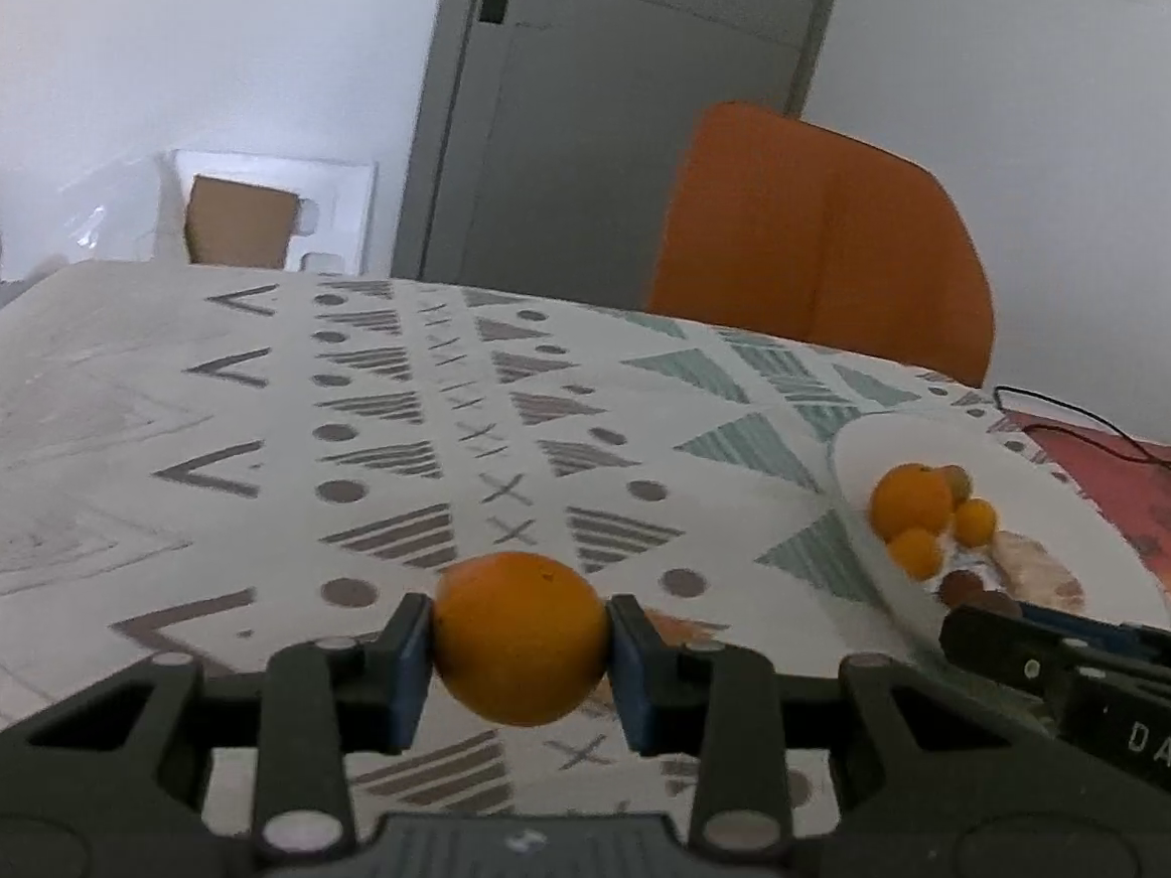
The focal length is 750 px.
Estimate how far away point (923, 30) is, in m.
1.179
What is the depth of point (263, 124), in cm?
144.2
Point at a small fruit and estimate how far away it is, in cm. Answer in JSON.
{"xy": [914, 495], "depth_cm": 31.1}
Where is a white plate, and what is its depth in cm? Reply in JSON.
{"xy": [1037, 505], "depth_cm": 34.7}
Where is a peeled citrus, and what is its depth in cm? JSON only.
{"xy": [518, 627], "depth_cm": 12.9}
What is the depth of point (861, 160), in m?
0.785
